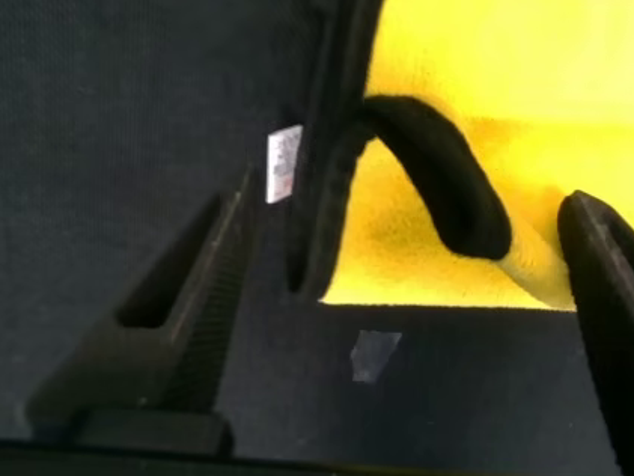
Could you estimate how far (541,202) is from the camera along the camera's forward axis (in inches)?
5.34

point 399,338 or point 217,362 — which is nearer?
point 217,362

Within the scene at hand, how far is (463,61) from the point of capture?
0.148 m

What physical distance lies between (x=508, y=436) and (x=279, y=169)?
175 millimetres

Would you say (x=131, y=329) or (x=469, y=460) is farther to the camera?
(x=469, y=460)

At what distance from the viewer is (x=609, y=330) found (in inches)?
3.74

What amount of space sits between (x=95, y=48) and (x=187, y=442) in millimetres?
133

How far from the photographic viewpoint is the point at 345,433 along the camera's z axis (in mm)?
216

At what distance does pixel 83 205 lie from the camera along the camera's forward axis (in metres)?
0.168

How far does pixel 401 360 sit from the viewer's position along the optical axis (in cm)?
20.8

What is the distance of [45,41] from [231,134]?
0.059 metres

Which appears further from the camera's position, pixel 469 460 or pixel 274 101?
pixel 469 460

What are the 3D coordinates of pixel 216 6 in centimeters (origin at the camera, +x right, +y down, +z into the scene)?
(-3.1, -7.2, 15.5)

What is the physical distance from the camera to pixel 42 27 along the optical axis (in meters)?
0.150

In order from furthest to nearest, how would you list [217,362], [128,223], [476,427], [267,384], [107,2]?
[476,427] → [267,384] → [128,223] → [107,2] → [217,362]

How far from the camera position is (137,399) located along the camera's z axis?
2.78 inches

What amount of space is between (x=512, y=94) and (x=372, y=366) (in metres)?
0.122

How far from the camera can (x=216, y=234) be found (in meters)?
0.108

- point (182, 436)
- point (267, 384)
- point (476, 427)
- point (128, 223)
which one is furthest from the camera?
point (476, 427)

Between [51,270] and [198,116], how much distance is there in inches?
2.89

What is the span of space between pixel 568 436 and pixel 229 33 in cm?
24.4

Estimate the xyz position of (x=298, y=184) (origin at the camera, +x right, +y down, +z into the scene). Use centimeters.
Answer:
(-0.6, -1.9, 17.1)

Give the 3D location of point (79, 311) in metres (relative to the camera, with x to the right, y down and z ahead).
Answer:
(-0.085, 0.026, 0.180)
